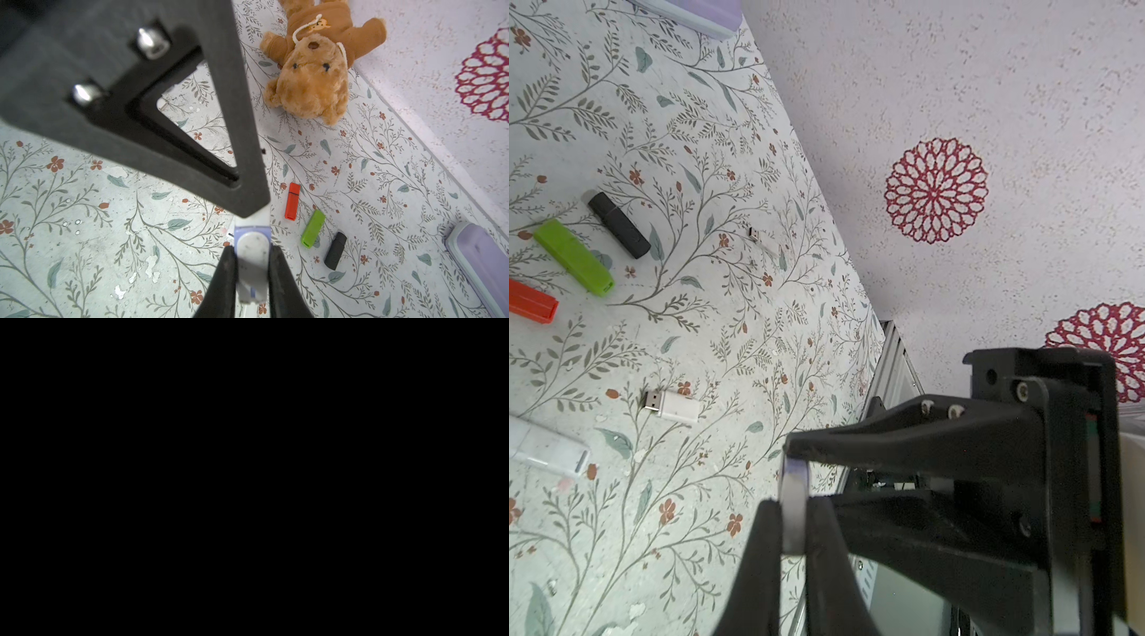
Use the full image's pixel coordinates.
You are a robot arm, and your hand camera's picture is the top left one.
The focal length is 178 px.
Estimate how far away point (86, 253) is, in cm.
21.5
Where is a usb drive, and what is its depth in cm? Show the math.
Pixel: (251, 264)
Endpoints: (235, 254), (269, 253)
Size in pixels = √((269 - 235)² + (254 - 253)²) = 34 px
Real size ≈ 1.6 cm
Depth = focal length · real size / size in pixels = 178 · 1.6 / 34 = 8.4 cm
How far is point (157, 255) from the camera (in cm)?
23.1
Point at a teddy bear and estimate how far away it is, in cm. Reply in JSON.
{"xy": [316, 69], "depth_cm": 27.0}
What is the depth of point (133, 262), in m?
0.22
